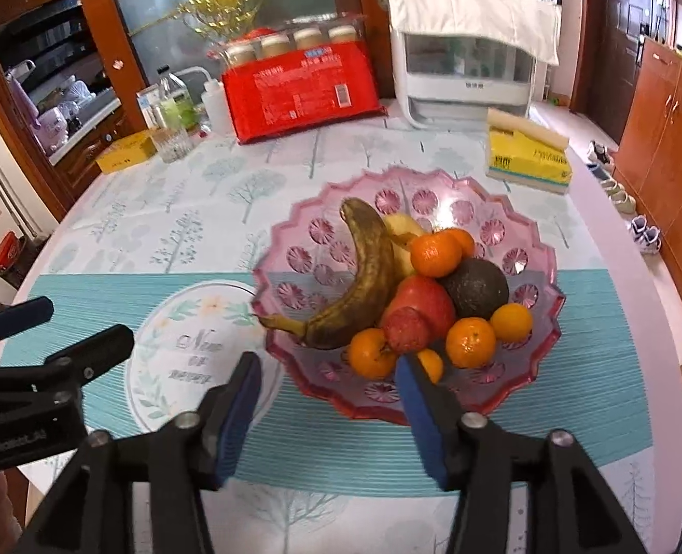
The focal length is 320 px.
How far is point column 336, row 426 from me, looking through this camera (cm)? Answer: 25.0 centimeters.
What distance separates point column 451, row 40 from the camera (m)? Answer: 0.385 meters.
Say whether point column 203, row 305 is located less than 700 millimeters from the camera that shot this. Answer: Yep.
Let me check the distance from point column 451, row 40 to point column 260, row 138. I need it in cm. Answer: 40.7 centimeters.
